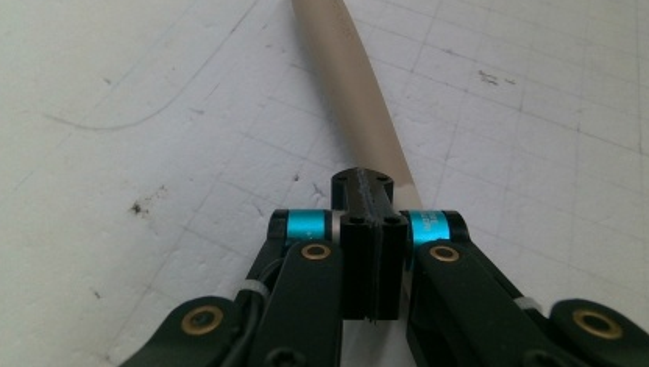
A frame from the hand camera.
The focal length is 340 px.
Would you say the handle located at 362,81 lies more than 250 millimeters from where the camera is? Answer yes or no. no
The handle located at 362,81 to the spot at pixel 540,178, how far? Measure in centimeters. 7.6 centimeters
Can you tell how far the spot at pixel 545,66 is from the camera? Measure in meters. 0.151 meters
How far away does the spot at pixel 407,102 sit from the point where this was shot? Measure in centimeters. 13.6 centimeters
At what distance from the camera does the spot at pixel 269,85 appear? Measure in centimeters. 13.6 centimeters
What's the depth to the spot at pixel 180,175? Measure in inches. 4.5 inches
